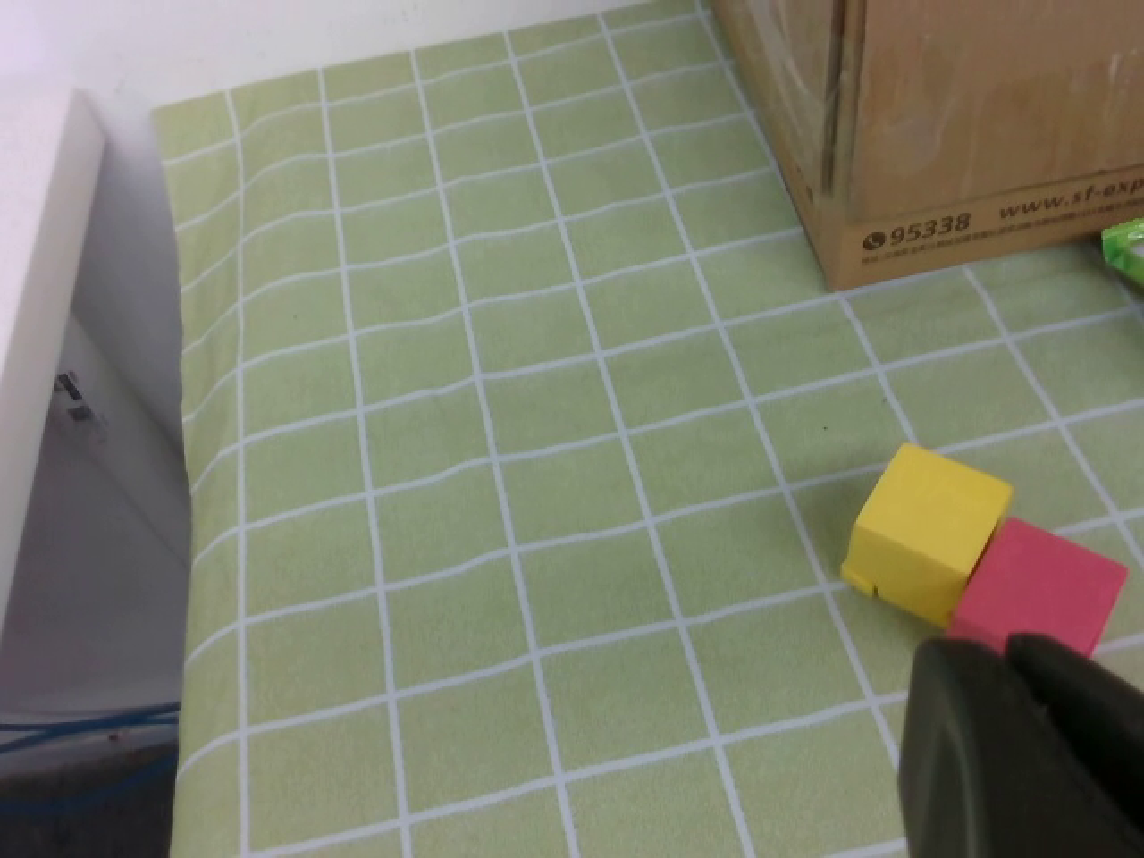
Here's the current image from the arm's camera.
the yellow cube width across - 4 centimetres
